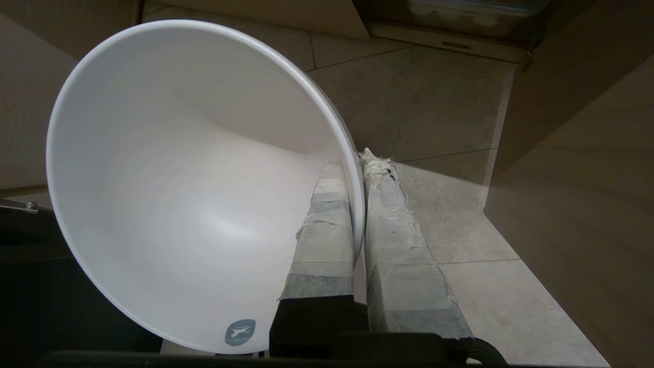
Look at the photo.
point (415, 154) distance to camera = 101.6 centimetres.
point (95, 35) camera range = 108.1 centimetres.
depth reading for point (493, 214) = 83.8 centimetres.
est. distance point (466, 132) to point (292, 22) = 61.3 centimetres.
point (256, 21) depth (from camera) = 109.4 centimetres.
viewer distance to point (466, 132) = 97.1 centimetres.
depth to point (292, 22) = 98.2 centimetres.
